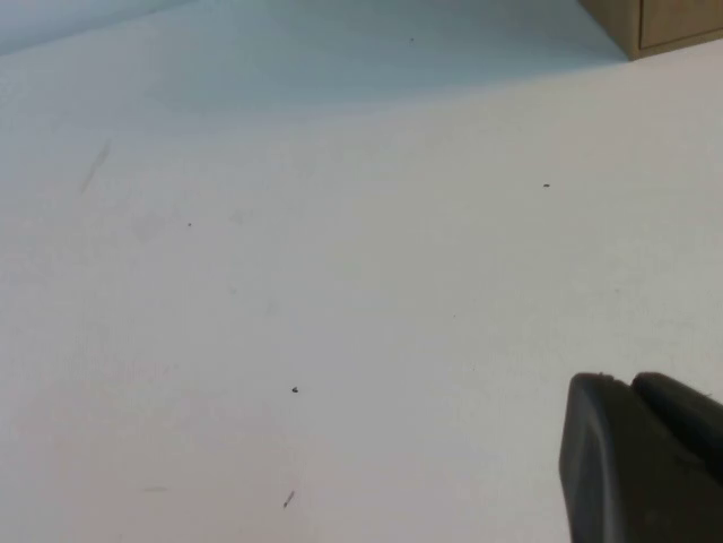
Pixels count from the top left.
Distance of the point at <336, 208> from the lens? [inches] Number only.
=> 12.7
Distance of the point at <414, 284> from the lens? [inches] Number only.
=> 11.0
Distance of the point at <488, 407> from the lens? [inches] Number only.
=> 9.3
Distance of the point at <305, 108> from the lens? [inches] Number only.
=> 15.2
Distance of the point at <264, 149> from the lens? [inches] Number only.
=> 14.6
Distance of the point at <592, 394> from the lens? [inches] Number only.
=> 4.2
